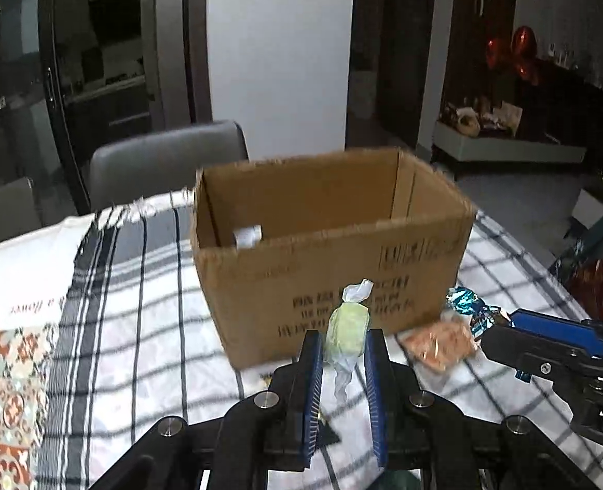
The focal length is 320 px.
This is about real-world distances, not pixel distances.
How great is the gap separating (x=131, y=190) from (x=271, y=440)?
680mm

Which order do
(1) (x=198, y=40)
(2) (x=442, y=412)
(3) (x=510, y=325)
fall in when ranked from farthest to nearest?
1. (1) (x=198, y=40)
2. (3) (x=510, y=325)
3. (2) (x=442, y=412)

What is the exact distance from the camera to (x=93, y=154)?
58.9cm

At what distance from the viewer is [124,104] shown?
2.644 m

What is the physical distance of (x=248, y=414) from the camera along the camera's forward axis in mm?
72

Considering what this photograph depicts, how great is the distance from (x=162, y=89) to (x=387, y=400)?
161.2 cm

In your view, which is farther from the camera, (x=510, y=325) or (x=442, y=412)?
(x=510, y=325)

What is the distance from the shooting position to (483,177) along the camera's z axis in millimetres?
2332

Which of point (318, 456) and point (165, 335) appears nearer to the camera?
point (318, 456)

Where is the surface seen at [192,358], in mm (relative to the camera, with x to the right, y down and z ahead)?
(-119, 119, 312)

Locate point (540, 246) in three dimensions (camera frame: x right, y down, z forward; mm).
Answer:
(1492, -8, 1595)

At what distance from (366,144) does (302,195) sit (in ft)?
8.911

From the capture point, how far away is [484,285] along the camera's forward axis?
14.82 inches

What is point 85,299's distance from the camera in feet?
1.258

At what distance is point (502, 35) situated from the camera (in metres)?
1.806

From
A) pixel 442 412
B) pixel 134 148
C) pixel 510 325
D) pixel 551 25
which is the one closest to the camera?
pixel 442 412

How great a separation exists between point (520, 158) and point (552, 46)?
1271mm

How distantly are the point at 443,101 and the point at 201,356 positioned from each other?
259.3 cm

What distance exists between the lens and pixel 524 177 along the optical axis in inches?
94.50

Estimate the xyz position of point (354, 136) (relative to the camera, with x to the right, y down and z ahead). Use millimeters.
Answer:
(507, -1079, 3016)

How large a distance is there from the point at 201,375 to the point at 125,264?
244 millimetres

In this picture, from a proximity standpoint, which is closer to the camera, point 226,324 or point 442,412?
point 442,412

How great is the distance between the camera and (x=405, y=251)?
0.245 m
